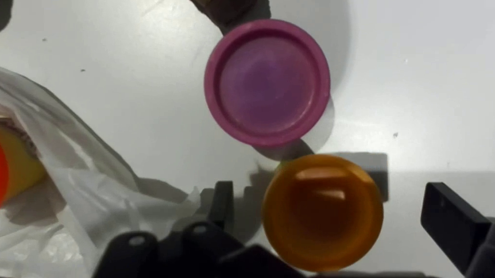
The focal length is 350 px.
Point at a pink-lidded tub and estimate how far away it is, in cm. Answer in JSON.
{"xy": [268, 82], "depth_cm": 14.5}
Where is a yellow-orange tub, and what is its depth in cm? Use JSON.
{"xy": [323, 244], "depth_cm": 15.4}
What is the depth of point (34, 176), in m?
0.17
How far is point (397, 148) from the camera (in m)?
0.20
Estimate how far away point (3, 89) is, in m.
0.16
